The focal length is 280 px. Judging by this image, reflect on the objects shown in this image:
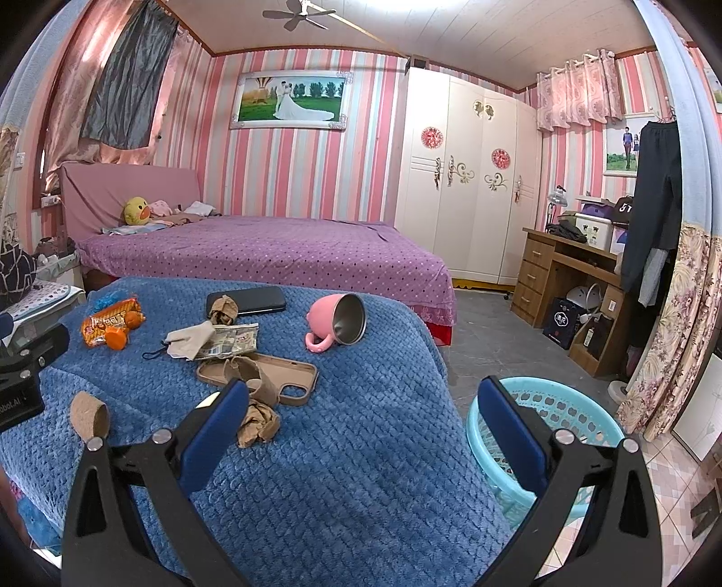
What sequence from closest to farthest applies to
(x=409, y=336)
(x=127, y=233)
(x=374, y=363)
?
(x=374, y=363)
(x=409, y=336)
(x=127, y=233)

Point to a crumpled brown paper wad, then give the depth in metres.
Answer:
(258, 423), 0.221 metres

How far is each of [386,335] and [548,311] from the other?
2.006 m

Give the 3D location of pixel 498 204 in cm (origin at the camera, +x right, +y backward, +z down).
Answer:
(138.6, -246.7, -92.7)

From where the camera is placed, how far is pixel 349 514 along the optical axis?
17.2 cm

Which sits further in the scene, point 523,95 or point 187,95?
point 523,95

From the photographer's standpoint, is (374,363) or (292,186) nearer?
(374,363)

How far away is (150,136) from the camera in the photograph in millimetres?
1538

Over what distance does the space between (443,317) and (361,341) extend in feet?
2.760

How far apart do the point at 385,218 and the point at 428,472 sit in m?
2.932

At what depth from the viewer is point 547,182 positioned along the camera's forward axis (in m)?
2.341

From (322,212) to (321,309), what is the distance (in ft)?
9.083

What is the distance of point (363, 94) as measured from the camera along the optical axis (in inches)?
99.95

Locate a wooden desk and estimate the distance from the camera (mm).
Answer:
(569, 276), 1727 mm

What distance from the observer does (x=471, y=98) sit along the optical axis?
2.102 metres

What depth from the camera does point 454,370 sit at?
1.288 m

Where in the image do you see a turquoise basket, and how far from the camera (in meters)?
(577, 413), 0.311 meters

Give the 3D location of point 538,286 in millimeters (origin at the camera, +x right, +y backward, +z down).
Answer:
(1394, -1879, -75)

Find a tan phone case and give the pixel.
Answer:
(271, 375)

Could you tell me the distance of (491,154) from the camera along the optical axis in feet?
7.554

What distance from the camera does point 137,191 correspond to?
1.611 metres
